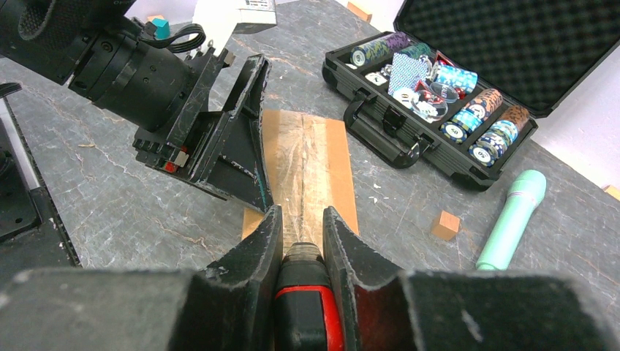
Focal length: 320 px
For this image, determine the depth of the point at x=349, y=33.
1: 168 millimeters
2: 715 millimeters
3: 441 millimeters
4: 272 millimeters
2
Give me the depth of the point at x=482, y=176.
1: 434 millimeters
2: 611 millimeters
1
Which is farther from the spot the photo was taken from, the point at x=115, y=69 or the point at x=18, y=131?
1: the point at x=115, y=69
2: the point at x=18, y=131
2
